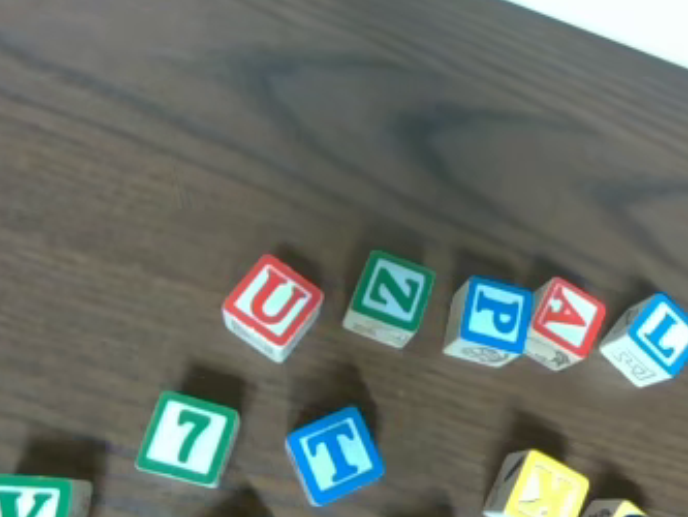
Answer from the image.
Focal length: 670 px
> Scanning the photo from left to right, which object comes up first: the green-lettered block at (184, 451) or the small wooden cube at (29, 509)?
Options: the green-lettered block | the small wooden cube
the small wooden cube
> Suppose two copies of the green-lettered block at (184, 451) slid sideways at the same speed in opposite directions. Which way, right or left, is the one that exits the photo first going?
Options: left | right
left
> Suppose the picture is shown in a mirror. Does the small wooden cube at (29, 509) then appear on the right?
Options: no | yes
yes
